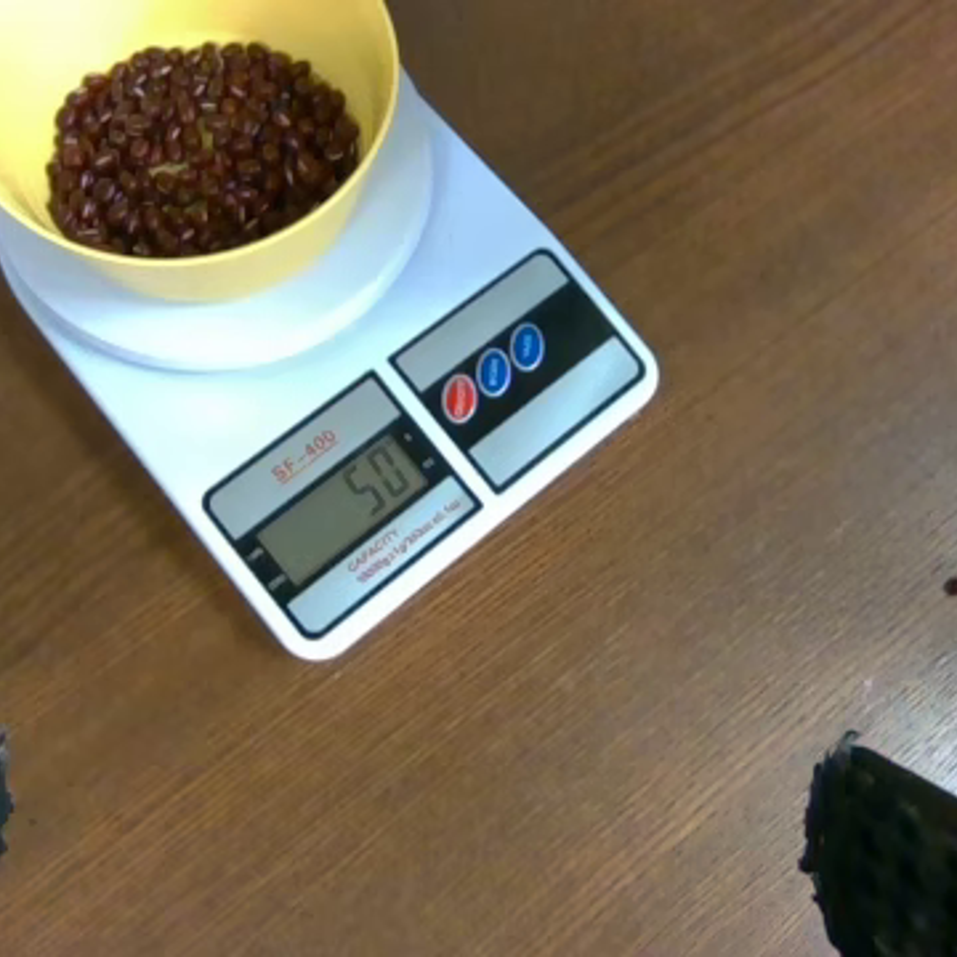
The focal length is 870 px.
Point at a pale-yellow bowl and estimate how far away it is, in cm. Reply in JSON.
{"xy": [27, 41], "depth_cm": 24.8}
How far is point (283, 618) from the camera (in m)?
0.26
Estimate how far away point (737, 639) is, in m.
0.28
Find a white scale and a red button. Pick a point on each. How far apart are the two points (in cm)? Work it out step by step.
White scale: pixel (346, 453), depth ≈ 26.9 cm
Red button: pixel (458, 389), depth ≈ 27.8 cm
Offset across the image ≈ 4.1 cm
Depth offset = 27.8 - 26.9 = 0.9 cm
Straight-line distance = sqrt(offset across the image^2 + depth offset^2) = sqrt(4.1^2 + 0.9^2) = 4.2 cm
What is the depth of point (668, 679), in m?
0.28
